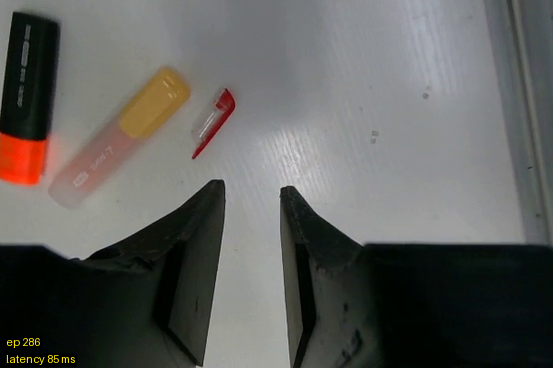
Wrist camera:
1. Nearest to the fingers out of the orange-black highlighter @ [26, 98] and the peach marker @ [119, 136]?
The peach marker.
